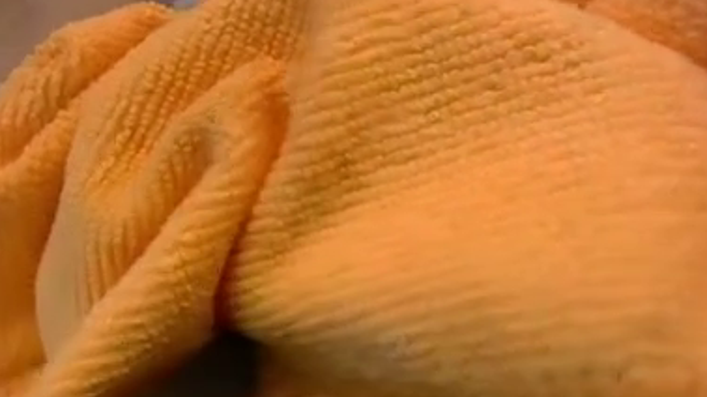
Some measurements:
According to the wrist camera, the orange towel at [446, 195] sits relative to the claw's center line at 1.4 inches up.
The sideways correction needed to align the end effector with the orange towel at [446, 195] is 0.3 inches to the right.
